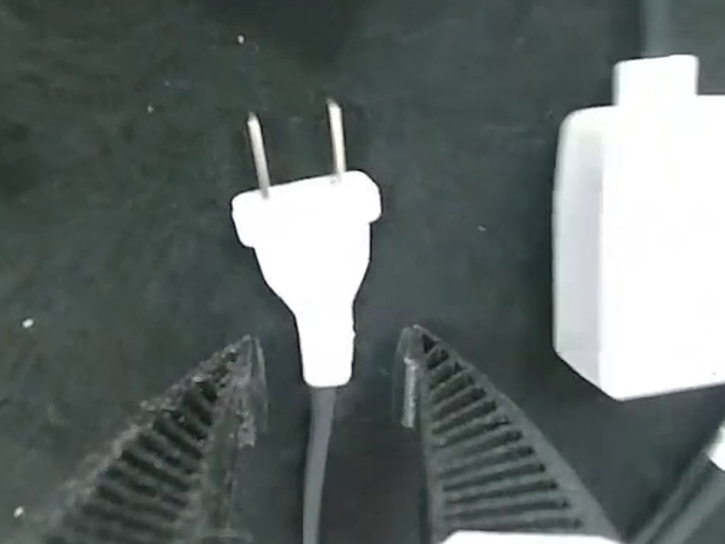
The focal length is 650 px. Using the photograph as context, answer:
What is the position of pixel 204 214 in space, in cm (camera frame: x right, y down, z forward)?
(-2.8, -1.0, 11.3)

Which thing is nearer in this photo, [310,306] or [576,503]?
[576,503]

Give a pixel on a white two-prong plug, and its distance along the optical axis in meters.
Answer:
(305, 234), 0.108 meters

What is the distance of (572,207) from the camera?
4.71 inches

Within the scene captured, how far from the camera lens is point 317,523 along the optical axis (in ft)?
0.461

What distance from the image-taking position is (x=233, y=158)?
0.111m

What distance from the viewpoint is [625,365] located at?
0.117 metres

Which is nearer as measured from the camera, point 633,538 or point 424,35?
point 424,35

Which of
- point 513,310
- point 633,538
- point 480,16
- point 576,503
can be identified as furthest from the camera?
point 633,538

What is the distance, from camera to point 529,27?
11.2 cm

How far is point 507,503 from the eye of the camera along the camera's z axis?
9.0 centimetres

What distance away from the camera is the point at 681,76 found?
0.367 ft

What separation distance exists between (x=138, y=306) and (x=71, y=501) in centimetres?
4.2

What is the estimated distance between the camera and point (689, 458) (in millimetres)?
152

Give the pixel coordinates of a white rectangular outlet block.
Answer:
(663, 226)

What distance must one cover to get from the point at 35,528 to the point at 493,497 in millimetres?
59

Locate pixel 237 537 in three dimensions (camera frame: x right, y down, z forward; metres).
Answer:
(-0.027, 0.057, 0.139)

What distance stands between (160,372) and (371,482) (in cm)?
5.1

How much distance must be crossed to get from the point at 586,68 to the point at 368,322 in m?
0.059
